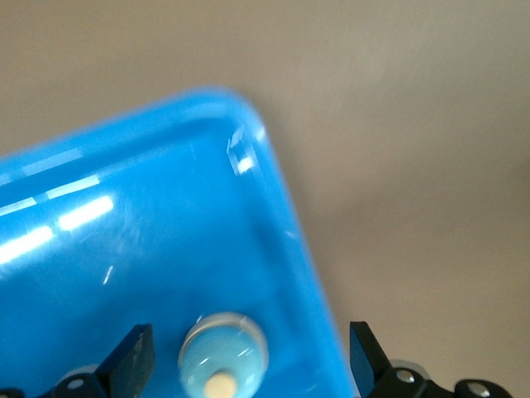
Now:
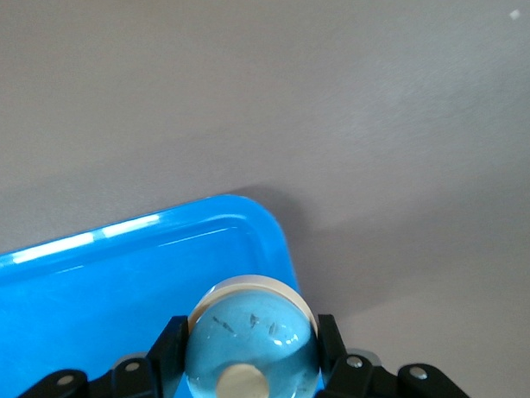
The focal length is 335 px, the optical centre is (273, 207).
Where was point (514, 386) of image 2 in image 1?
[480, 258]
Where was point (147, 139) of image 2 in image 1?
[107, 45]
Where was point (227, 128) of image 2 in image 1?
[193, 28]
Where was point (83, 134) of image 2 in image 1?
[31, 42]
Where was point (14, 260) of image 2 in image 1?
out of view
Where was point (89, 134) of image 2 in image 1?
[39, 42]
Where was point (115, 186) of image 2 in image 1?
[76, 98]
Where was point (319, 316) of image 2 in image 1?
on the gripper
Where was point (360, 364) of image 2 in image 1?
on the gripper
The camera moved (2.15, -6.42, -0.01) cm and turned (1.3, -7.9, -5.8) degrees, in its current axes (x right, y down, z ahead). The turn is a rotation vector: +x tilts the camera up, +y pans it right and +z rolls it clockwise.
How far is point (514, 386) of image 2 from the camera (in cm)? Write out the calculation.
In image 1: (480, 258)
Lens distortion: small
With the camera's turn undone = (480, 258) rotated by (-1.3, 7.9, 5.8) degrees = (544, 297)
Disparity in y = 297 - 386 = -89 px
Pixels from centre = 297 - 207 = 90 px
Depth = (focal length × move down - pixels from centre × move ahead) / disparity = (335 × (-6.42) - 90 × (-0.01)) / (-89) = (-2150.7 - (-0.9)) / (-89) = -2149.8 / (-89) = 24.2 cm
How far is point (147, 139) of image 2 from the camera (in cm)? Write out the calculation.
In image 1: (107, 45)
Lens distortion: small
With the camera's turn undone = (107, 45) rotated by (-1.3, 7.9, 5.8) degrees = (178, 50)
Disparity in y = 50 - 139 = -89 px
Pixels from centre = 50 - 207 = -157 px
Depth = (focal length × move down - pixels from centre × move ahead) / disparity = (335 × (-6.42) - (-157) × (-0.01)) / (-89) = (-2150.7 - 1.57) / (-89) = -2152.27 / (-89) = 24.2 cm
